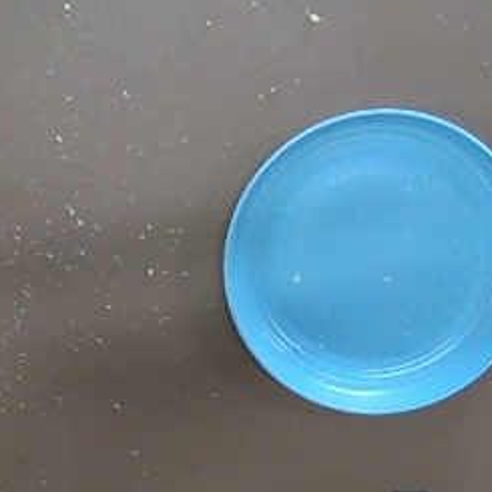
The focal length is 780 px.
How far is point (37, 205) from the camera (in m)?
0.505
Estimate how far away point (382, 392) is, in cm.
51.3
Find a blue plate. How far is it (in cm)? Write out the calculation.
Location: (382, 241)
Edge pixels: (380, 109), (380, 412)
Span in pixels = 412 - 109 = 303 px
Actual span ~ 19.7 cm
Distance from the camera = focal length * actual span / span in pixels = 780 * 19.7 / 303 = 50.7 cm
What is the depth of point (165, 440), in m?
0.533
